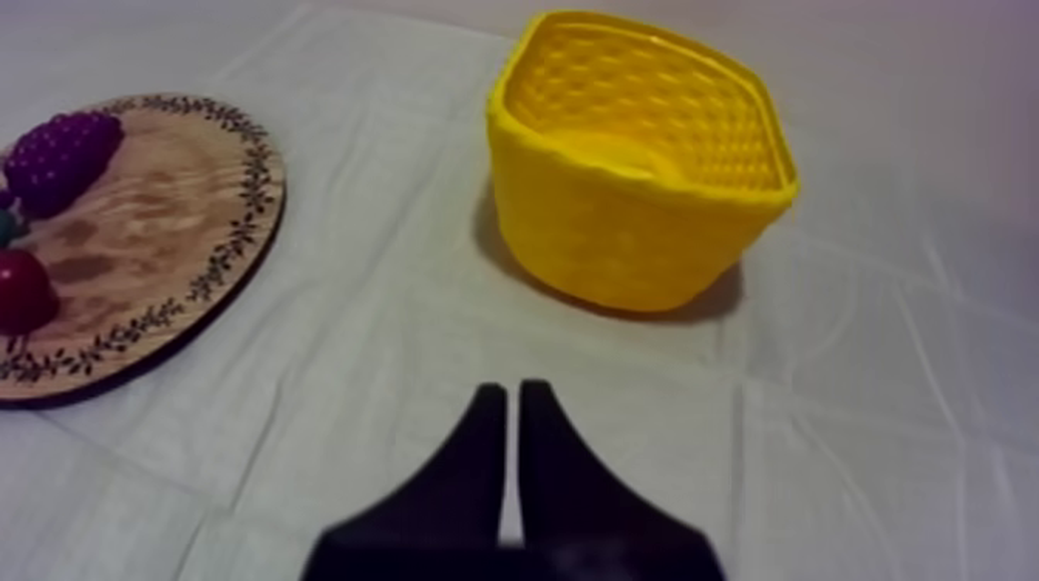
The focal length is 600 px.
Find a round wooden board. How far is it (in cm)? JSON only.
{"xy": [149, 251], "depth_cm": 31.9}
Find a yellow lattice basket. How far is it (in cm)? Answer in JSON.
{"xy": [676, 119], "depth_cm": 46.5}
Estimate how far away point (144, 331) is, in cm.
27.4
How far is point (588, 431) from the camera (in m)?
0.303
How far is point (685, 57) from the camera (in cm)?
43.6
